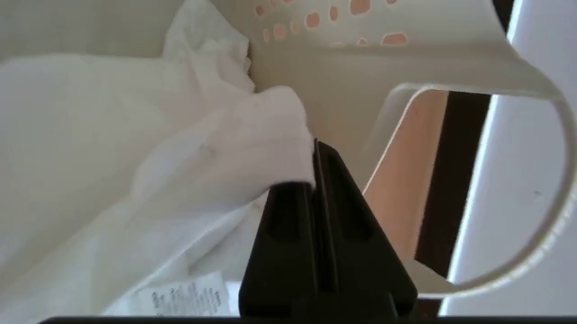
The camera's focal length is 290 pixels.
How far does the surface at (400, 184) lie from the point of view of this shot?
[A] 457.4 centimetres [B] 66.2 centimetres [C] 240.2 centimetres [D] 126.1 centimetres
B
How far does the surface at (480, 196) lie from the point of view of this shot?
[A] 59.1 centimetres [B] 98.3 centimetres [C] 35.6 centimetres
A
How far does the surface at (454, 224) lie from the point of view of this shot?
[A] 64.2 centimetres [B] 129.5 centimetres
A
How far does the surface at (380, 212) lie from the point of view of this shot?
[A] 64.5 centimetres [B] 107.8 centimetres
A
